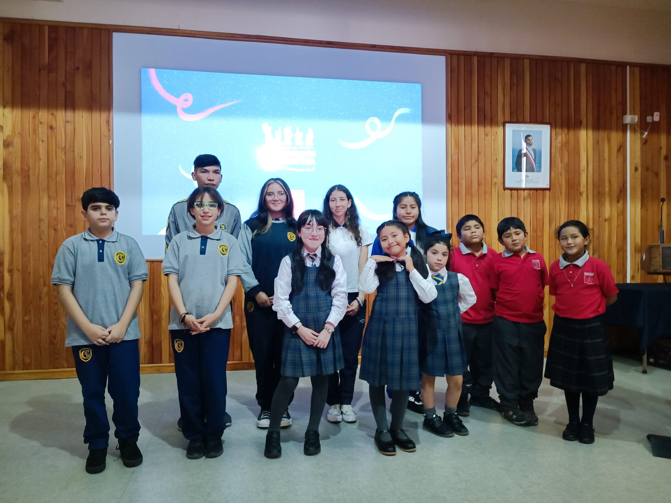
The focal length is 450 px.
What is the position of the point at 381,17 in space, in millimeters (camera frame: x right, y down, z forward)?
(402, -2040, 3957)

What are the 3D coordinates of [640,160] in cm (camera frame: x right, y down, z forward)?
(295, -88, 439)

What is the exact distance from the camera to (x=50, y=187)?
11.5 ft

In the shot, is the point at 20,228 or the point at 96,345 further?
the point at 20,228

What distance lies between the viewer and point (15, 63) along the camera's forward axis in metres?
3.45

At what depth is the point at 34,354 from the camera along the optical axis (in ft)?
11.4

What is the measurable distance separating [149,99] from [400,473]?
10.6 ft

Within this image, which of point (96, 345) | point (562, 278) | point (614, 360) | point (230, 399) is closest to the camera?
point (96, 345)

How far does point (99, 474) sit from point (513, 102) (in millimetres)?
4175

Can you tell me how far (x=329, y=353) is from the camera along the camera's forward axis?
212cm

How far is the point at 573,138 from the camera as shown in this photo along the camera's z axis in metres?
4.28

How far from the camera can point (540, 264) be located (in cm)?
258

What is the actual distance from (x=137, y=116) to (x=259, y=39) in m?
1.18

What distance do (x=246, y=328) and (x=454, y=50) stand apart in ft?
10.0

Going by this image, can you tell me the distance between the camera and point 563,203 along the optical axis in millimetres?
4250

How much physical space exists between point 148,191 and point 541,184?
11.3 feet

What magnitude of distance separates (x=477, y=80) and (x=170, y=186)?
9.35 ft

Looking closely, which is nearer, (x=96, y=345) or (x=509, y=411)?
(x=96, y=345)

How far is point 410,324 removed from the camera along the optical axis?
7.00 ft

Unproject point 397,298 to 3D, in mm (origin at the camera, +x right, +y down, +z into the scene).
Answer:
(293, 222, 2141)

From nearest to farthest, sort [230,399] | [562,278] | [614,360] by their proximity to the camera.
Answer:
[562,278] → [230,399] → [614,360]

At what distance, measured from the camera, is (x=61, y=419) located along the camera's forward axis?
265 cm

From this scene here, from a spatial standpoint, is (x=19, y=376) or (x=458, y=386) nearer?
(x=458, y=386)
